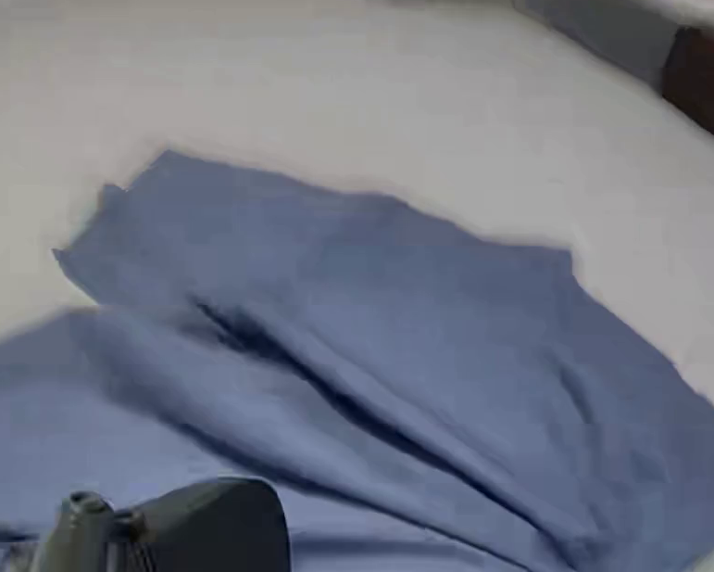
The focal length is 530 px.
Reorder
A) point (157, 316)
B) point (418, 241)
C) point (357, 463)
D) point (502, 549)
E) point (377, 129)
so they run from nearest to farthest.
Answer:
point (502, 549) → point (357, 463) → point (157, 316) → point (418, 241) → point (377, 129)

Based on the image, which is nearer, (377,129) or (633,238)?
(633,238)

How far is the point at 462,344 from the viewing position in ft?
0.99

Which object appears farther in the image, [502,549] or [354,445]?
[354,445]

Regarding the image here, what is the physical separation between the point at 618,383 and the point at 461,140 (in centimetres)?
30.8

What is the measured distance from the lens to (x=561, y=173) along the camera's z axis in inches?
18.20

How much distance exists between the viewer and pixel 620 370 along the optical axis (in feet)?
0.93

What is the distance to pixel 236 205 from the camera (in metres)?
0.40

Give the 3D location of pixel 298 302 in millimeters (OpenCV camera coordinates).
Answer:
(-36, 10, 325)

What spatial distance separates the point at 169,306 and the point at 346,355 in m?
0.12

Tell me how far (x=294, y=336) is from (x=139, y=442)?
0.334ft

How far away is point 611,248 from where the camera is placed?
1.239 ft

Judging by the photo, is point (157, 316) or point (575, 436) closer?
point (575, 436)

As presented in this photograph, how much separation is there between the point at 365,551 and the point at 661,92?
185.9 centimetres

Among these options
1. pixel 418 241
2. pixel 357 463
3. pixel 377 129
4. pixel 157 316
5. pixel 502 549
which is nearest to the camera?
pixel 502 549

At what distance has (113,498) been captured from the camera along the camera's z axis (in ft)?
0.68

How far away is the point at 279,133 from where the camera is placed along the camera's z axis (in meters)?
0.50

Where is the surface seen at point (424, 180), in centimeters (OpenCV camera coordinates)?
(5.6, -9.0, 44.1)

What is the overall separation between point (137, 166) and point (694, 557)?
491 mm

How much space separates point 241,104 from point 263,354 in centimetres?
34.6

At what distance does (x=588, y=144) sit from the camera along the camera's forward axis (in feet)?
1.70

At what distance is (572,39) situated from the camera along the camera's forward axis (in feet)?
6.47

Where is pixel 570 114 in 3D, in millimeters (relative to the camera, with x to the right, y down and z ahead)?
(254, -212, 581)
